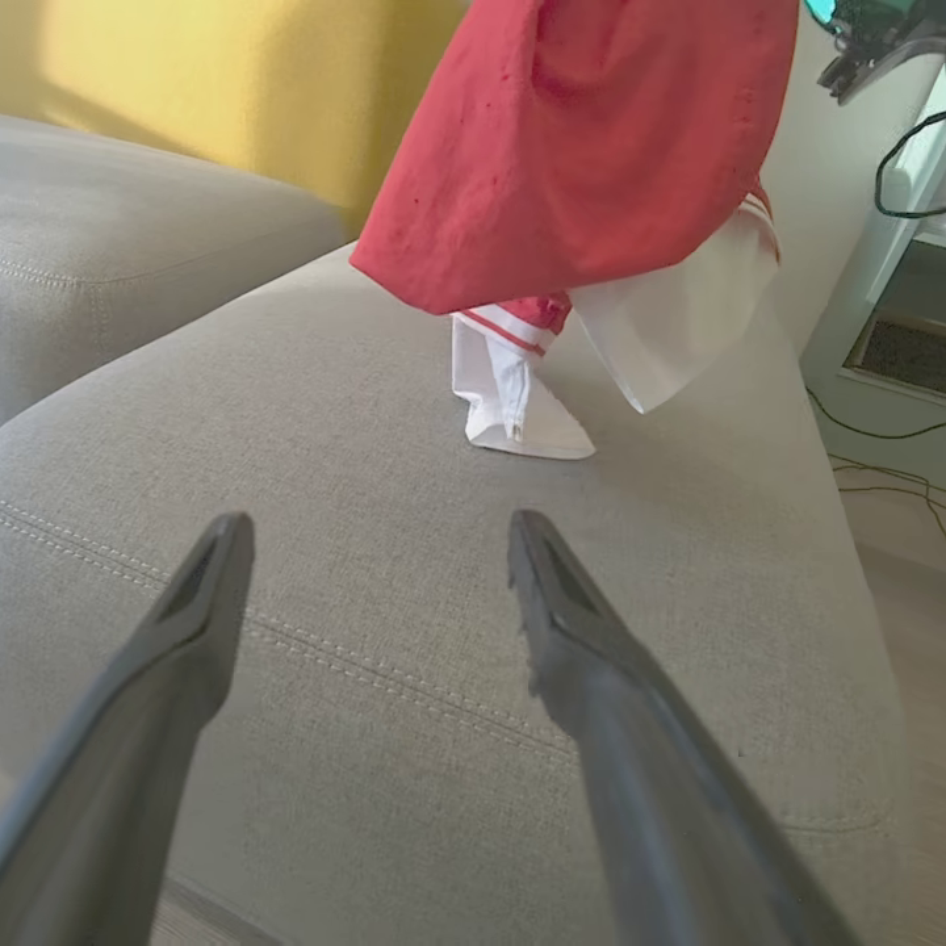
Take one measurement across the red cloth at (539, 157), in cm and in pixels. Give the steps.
Physical size ≈ 13.8 cm
Opposite edges: (396, 157), (764, 157)
Size in pixels = 764 - 396 = 368 px
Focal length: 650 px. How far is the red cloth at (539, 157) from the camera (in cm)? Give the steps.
Depth = focal length * physical size / size in pixels = 650 * 13.8 / 368 = 24.4 cm
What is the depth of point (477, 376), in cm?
35.5
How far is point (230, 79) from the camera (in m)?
1.010
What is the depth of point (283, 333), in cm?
47.9
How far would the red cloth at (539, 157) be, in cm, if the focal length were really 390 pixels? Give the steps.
Depth = focal length * physical size / size in pixels = 390 * 13.8 / 368 = 14.6 cm
